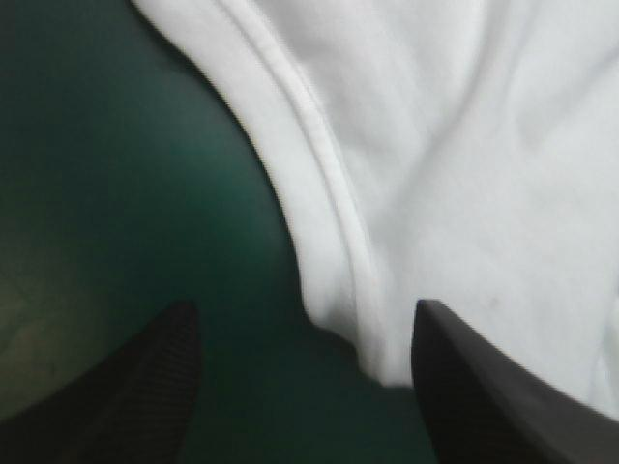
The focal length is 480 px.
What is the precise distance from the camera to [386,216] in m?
0.18

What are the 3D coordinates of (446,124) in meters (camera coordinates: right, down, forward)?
(0.053, -0.032, 0.180)

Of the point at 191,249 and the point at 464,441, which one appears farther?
the point at 191,249

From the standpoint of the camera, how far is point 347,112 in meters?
0.17

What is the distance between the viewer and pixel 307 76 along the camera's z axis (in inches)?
6.62

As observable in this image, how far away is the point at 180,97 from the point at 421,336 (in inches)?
4.26

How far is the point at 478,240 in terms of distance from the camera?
0.18 metres

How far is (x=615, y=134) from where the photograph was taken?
0.19 m

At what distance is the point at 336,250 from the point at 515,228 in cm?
7.3

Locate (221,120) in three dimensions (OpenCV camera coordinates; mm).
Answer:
(-29, -30, 163)

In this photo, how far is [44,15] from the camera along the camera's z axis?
6.02 inches

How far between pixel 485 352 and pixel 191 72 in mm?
125

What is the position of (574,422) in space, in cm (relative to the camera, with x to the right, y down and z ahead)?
(3.8, 3.0, 6.8)

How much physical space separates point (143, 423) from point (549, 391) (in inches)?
2.66

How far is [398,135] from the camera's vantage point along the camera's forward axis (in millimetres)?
176

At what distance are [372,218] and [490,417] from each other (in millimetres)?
103

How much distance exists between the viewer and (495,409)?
7.4cm

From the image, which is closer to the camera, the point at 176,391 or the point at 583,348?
the point at 176,391

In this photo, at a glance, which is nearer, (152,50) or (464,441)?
(464,441)

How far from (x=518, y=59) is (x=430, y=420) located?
14.0cm

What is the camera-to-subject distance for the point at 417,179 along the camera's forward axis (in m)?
0.18
